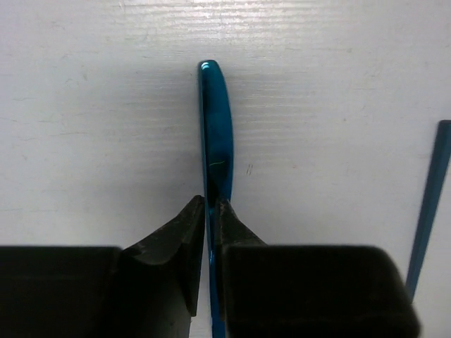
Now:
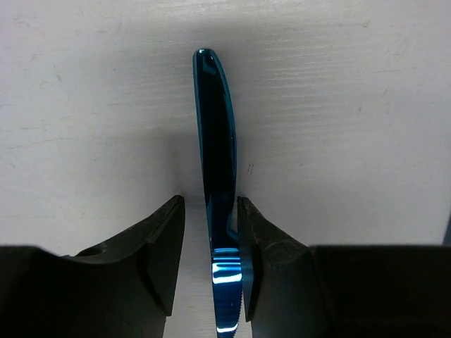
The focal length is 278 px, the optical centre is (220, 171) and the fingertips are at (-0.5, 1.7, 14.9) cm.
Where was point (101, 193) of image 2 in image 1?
[109, 188]
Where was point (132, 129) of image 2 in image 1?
[145, 128]
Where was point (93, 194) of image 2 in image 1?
[101, 189]
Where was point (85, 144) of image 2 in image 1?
[99, 140]
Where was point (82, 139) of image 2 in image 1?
[97, 134]
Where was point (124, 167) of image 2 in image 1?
[133, 164]
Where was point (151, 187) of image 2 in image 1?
[156, 185]
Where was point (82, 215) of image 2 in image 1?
[86, 210]
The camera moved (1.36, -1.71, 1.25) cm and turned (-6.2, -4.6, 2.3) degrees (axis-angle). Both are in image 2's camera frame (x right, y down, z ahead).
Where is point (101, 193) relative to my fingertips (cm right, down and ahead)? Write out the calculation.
Match in image 1: (109, 188)
Lens distortion: small
Corrected for the turn = (109, 188) rotated by (6.2, 4.6, -2.3) degrees = (134, 162)
Shift in x = 134 − 101 = 33 px
Pixels from centre = 134 − 220 = -86 px
Depth = (focal length × move right − pixels from centre × move ahead) ÷ shift = (278 × 1.36 − (-86) × 1.25) ÷ 33 = (378.08 − (-107.5)) ÷ 33 = 485.58 ÷ 33 = 14.7 cm
Right of the camera = (x − centre x) × depth ÷ focal length = (101 − 220) × 14.7 ÷ 278 = -6.3 cm
Down from the camera = (y − centre y) × depth ÷ focal length = (193 − 171) × 14.7 ÷ 278 = 1.2 cm
Offset = (right, down, depth) − fingertips = (-6.3, 1.2, 14.7) − (-0.5, 1.7, 14.9) = (-5.8, -0.5, -0.2) cm
Would closing now pinch that exact spot? no
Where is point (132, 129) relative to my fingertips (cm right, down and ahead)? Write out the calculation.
Match in image 1: (145, 128)
Lens distortion: small
Corrected for the turn = (145, 128) rotated by (6.2, 4.6, -2.3) degrees = (165, 100)
Shift in x = 165 − 132 = 33 px
Pixels from centre = 165 − 220 = -55 px
Depth = (focal length × move right − pixels from centre × move ahead) ÷ shift = (278 × 1.36 − (-55) × 1.25) ÷ 33 = (378.08 − (-68.75)) ÷ 33 = 446.83 ÷ 33 = 13.5 cm
Right of the camera = (x − centre x) × depth ÷ focal length = (132 − 220) × 13.5 ÷ 278 = -4.3 cm
Down from the camera = (y − centre y) × depth ÷ focal length = (129 − 171) × 13.5 ÷ 278 = -2.0 cm
Offset = (right, down, depth) − fingertips = (-4.3, -2.0, 13.5) − (-0.5, 1.7, 14.9) = (-3.8, -3.7, -1.4) cm
Would closing now pinch that exact spot? no
